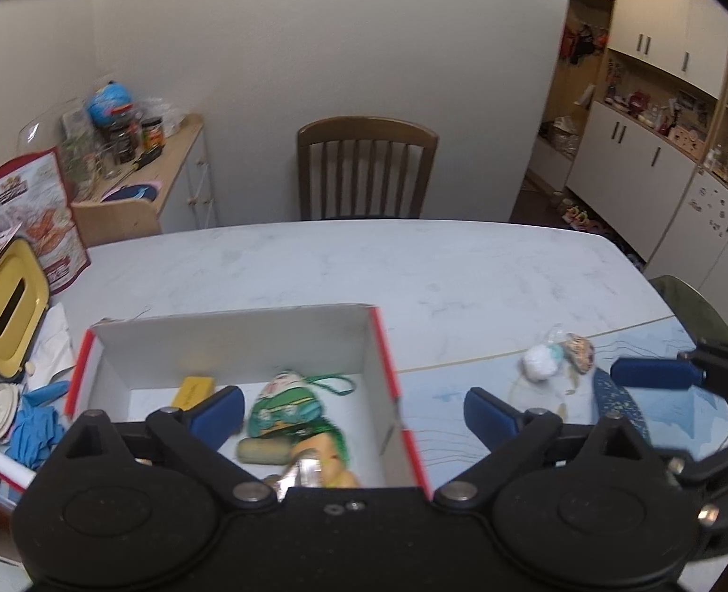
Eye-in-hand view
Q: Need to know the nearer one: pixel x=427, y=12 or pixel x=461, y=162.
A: pixel x=427, y=12
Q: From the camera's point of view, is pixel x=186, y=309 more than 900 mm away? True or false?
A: false
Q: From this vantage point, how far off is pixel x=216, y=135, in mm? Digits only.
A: 981
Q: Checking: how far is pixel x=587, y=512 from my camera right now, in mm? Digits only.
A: 44
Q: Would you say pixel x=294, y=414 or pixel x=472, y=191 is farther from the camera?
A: pixel x=472, y=191
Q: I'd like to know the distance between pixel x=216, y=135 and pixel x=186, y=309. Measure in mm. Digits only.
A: 813
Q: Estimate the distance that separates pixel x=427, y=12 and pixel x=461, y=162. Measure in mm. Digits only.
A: 607
